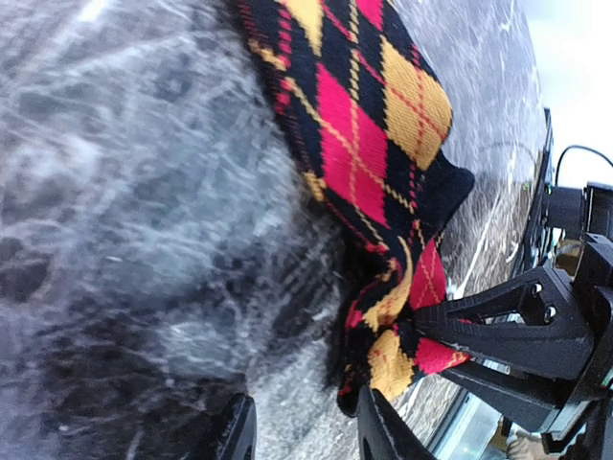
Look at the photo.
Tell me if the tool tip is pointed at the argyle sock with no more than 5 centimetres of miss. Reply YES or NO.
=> NO
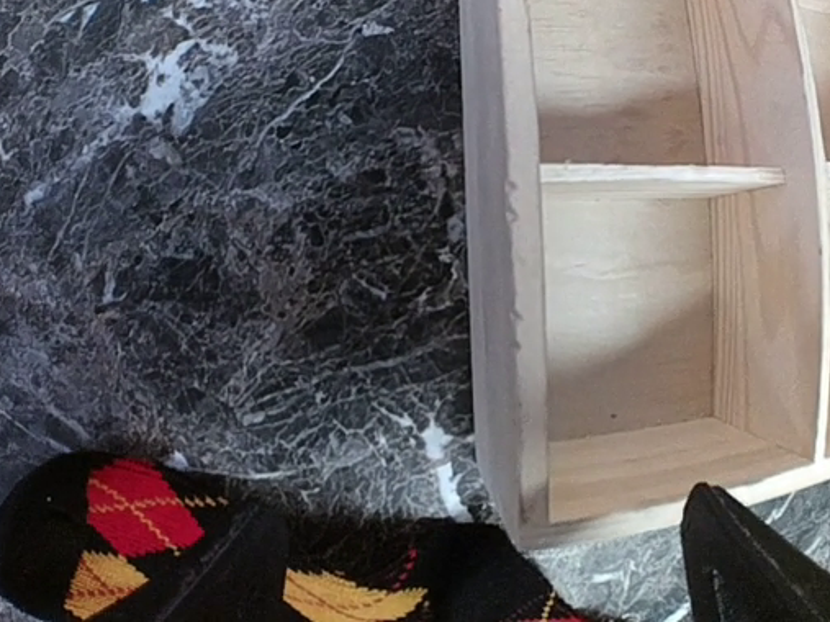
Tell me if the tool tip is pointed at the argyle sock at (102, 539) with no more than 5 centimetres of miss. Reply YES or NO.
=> NO
